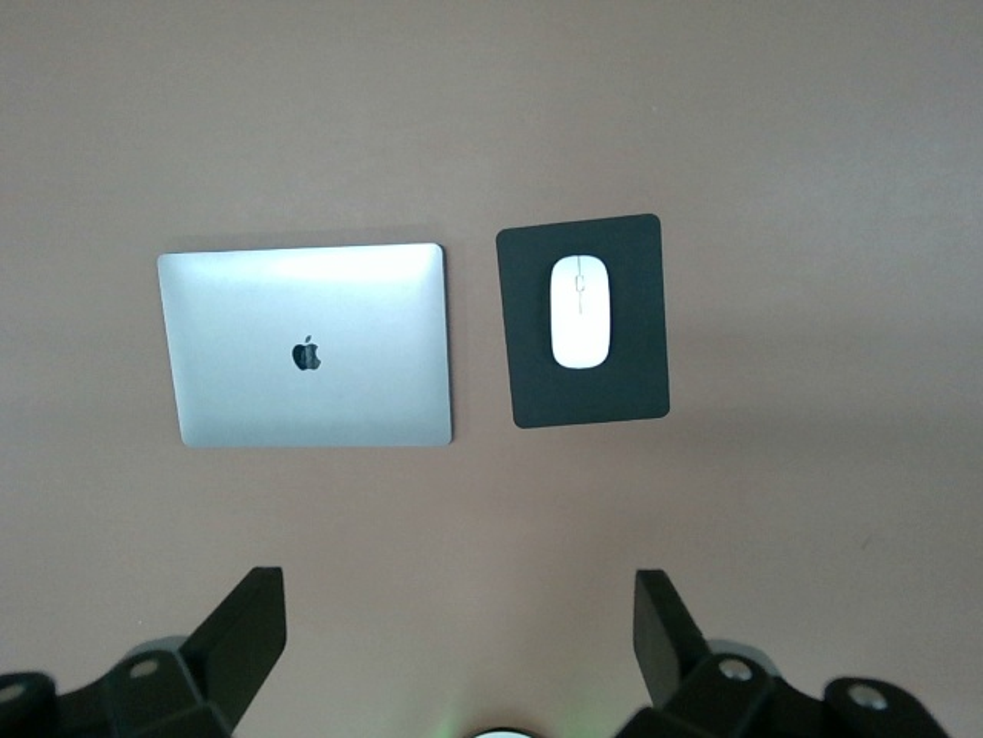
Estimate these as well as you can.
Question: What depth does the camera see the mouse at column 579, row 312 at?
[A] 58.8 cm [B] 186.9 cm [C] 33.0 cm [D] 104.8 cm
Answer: A

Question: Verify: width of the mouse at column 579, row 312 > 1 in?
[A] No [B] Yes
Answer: B

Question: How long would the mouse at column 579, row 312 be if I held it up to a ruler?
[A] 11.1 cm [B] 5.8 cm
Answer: A

